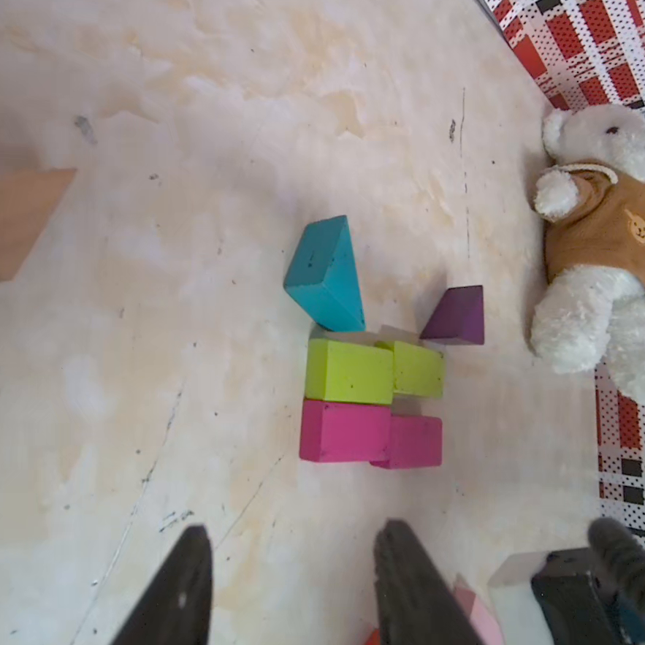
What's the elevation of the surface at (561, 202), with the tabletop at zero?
~3.5 cm.
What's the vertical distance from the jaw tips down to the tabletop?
~11.4 cm.
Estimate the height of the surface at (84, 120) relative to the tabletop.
~0.0 cm.
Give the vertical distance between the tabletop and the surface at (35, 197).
~3.0 cm.
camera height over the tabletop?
~18.7 cm.
